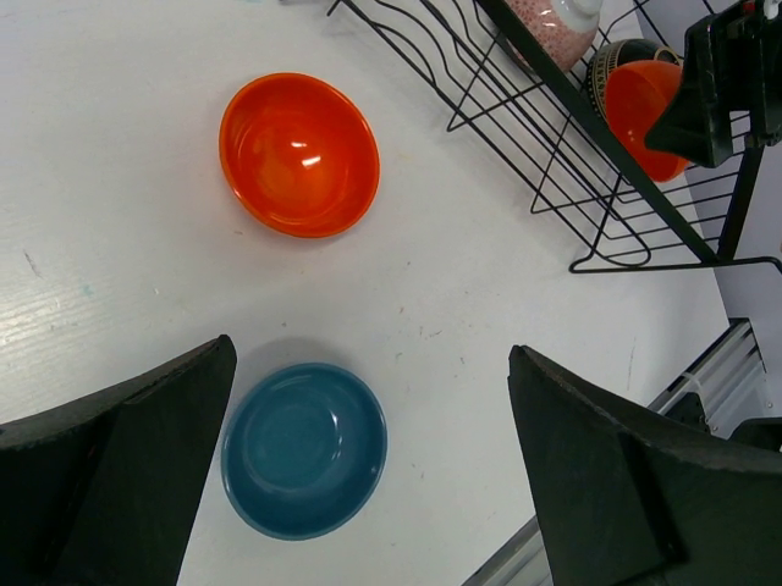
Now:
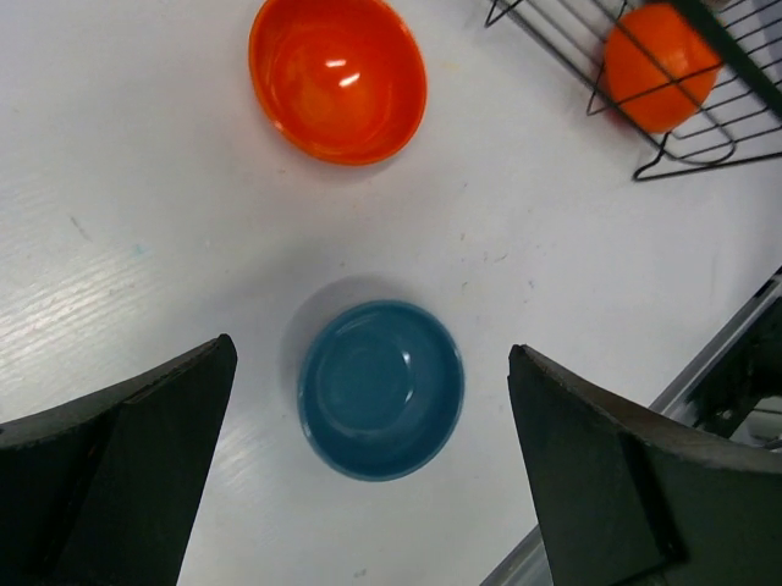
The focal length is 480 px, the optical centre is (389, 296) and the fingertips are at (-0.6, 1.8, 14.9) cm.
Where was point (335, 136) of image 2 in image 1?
[291, 208]
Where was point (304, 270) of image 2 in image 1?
[246, 327]
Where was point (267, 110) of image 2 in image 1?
[230, 178]
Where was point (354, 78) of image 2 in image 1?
[316, 160]
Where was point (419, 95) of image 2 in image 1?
[372, 182]
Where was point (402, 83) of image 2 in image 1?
[357, 169]
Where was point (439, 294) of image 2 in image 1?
[372, 362]
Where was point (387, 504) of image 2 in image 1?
[300, 565]
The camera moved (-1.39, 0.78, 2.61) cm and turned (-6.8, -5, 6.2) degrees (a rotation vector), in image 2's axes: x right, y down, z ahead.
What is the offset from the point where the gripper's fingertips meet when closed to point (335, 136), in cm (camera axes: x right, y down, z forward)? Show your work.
Match in image 1: (291, 208)
Lens distortion: small, but there's too little parallax to triangulate reliably
Depth by eye ≈ 31.6 cm
Right of the camera = (x - centre x) × depth / focal length = (335 - 389) × 31.6 / 480 = -3.6 cm
Down from the camera = (y - centre y) × depth / focal length = (136 - 296) × 31.6 / 480 = -10.5 cm
Offset = (right, down, depth) - fingertips = (-3.6, -10.5, 31.6) - (-0.6, 1.8, 14.9) = (-3.0, -12.3, 16.7) cm
Between the fingers? no
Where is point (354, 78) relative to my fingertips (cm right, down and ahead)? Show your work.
Match in image 1: (316, 160)
Lens distortion: small
Without the rotation = (316, 160) rotated by (6.8, 5, -6.2) degrees = (338, 105)
Shift in y = 105 - 78 = 27 px
Pixels from centre = 105 - 296 = -191 px
Depth = (focal length × move down - pixels from centre × move ahead) / shift = (480 × 0.78 - (-191) × 2.61) / 27 = (374.4 - (-498.51)) / 27 = 872.91 / 27 = 32.3 cm
Right of the camera = (x - centre x) × depth / focal length = (354 - 389) × 32.3 / 480 = -2.4 cm
Down from the camera = (y - centre y) × depth / focal length = (78 - 296) × 32.3 / 480 = -14.7 cm
Offset = (right, down, depth) - fingertips = (-2.4, -14.7, 32.3) - (-0.6, 1.8, 14.9) = (-1.8, -16.5, 17.4) cm
Between the fingers? no
